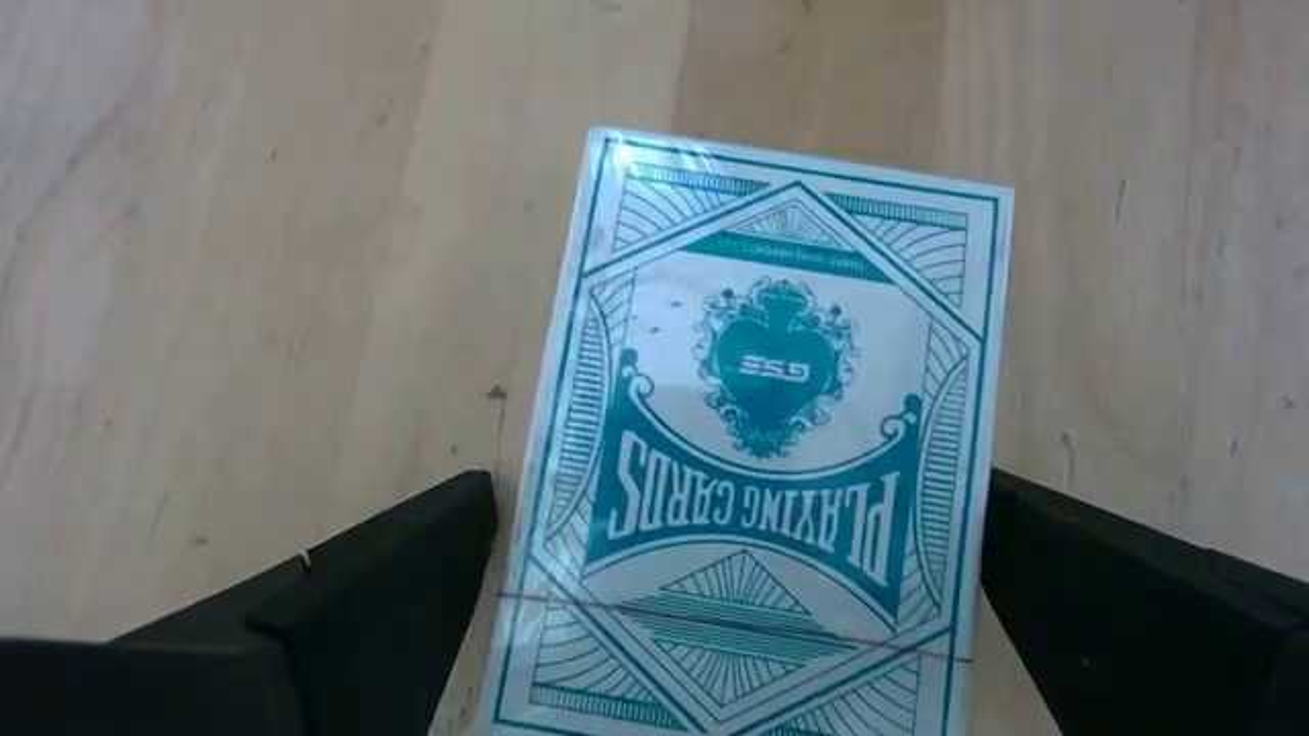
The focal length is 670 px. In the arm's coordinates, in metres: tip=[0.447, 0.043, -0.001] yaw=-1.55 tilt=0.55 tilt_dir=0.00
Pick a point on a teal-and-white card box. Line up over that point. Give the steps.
Teal-and-white card box: at (739, 589)
Spot straight below the gripper: (720, 490)
Gap right in the picture ≈ 0.001 m
Gap up in the picture ≈ -0.013 m
Picture right, in the arm's axes = (cos(yaw), sin(yaw)) = (cos(-1.55), sin(-1.55)) = (0.021, -1.000)
Picture up, in the arm's axes = (-sin(yaw), cos(yaw)) = (1.000, 0.021)
Move = gap right · picture right + gap up · picture up = 0.001 · (0.021, -1.000) + (-0.013) · (1.000, 0.021) = (-0.013, -0.001) m
Goal = tip + move = (0.447, 0.043) + (-0.013, -0.001) = (0.434, 0.042) m
Length of the move = √((-0.013)² + (-0.001)²) = 0.013 m
Lined up before moving (within 0.02 m)? 0.013 < 0.02, so yes
